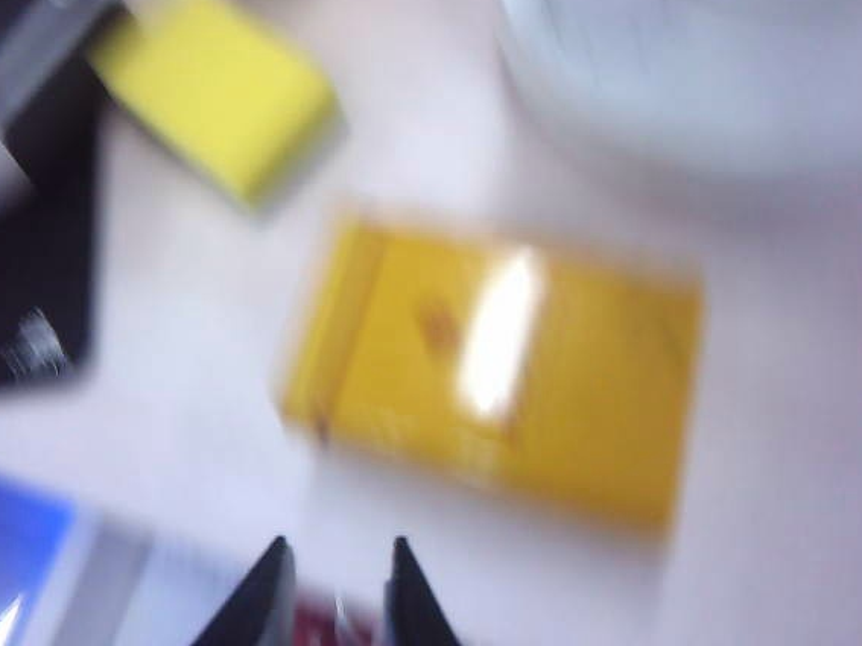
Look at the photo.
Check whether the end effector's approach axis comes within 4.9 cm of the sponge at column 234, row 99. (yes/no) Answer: no
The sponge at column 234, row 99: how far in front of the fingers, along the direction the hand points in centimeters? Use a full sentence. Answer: Counting only the direction the gripper points, the sponge at column 234, row 99 is ahead of the jaw tips by 24.9 cm.
